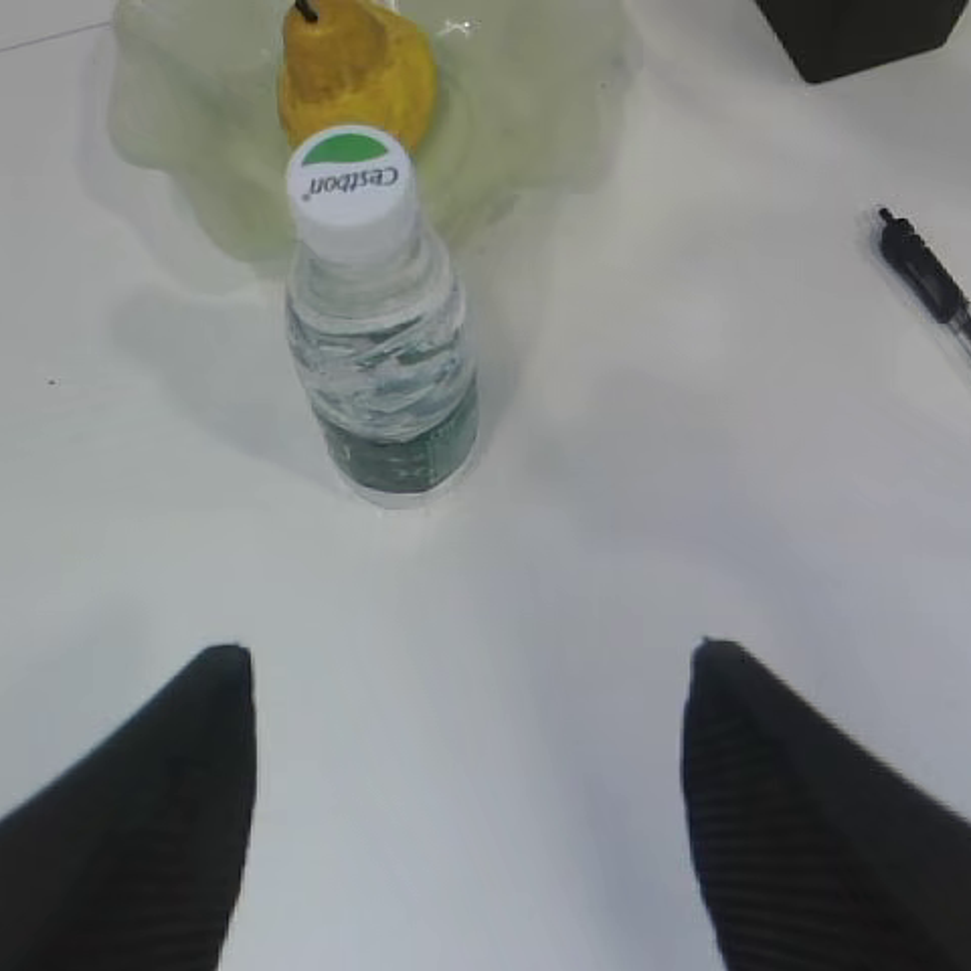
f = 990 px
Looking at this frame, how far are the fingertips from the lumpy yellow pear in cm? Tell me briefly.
33 centimetres from the fingertips.
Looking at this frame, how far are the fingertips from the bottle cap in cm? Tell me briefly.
16 centimetres from the fingertips.
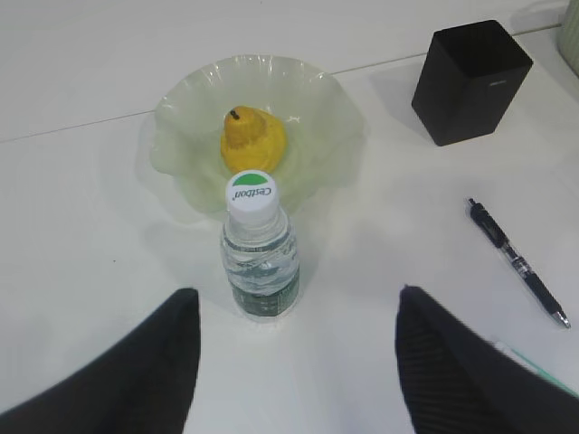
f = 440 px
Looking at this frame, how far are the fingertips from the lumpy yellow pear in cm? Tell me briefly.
33 centimetres from the fingertips.
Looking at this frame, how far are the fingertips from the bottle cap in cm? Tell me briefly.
15 centimetres from the fingertips.
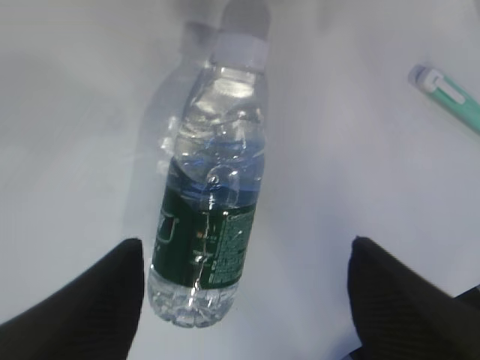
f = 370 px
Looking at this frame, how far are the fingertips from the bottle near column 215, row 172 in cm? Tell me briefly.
10 centimetres from the fingertips.
